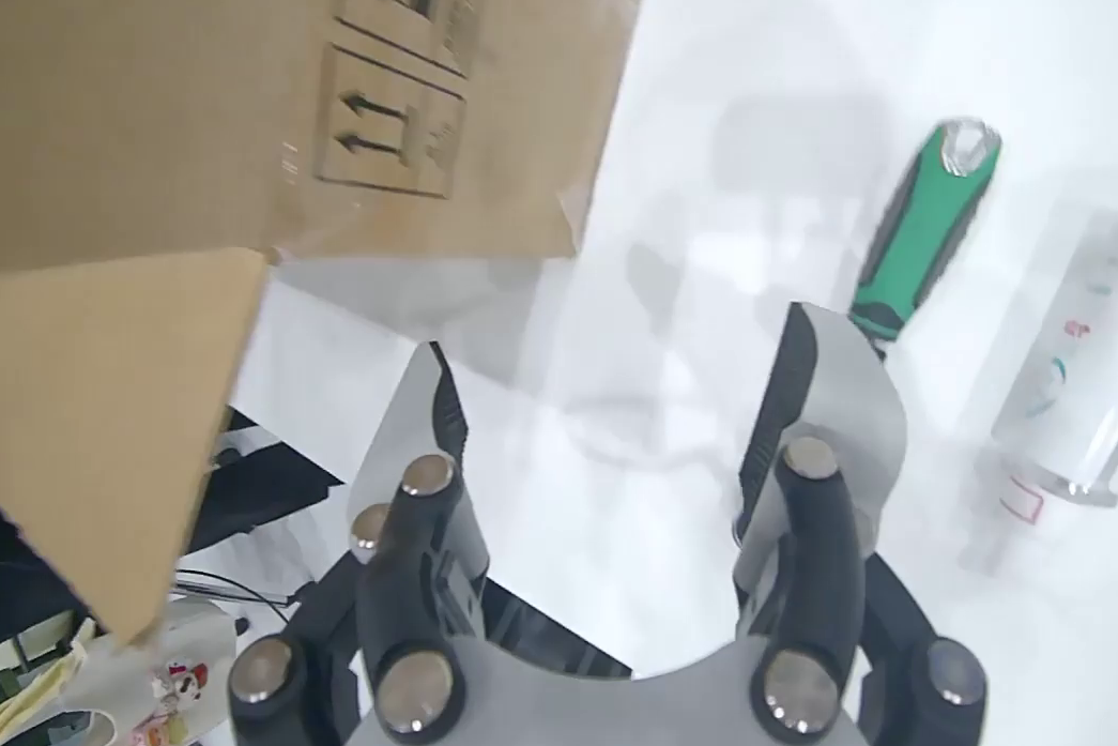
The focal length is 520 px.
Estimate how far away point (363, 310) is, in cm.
35.0
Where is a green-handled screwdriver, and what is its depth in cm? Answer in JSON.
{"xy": [931, 211], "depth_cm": 18.7}
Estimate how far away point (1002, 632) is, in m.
0.218
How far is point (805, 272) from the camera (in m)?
0.234
